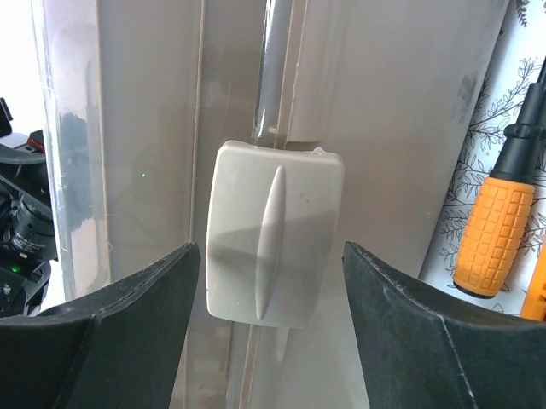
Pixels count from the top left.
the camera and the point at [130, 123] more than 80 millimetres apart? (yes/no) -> Yes
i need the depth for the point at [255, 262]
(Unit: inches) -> In this image, the depth of the point at [255, 262] is roughly 5.9 inches.
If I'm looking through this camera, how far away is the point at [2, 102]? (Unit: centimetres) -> The depth of the point at [2, 102] is 32.4 centimetres.
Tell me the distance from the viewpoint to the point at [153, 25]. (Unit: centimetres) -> Along the camera's viewing axis, the point at [153, 25] is 14.5 centimetres out.
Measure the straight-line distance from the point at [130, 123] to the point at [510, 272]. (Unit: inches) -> The Euclidean distance from the point at [130, 123] to the point at [510, 272] measures 7.6 inches.
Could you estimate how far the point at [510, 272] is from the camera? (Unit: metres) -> The depth of the point at [510, 272] is 0.156 metres.
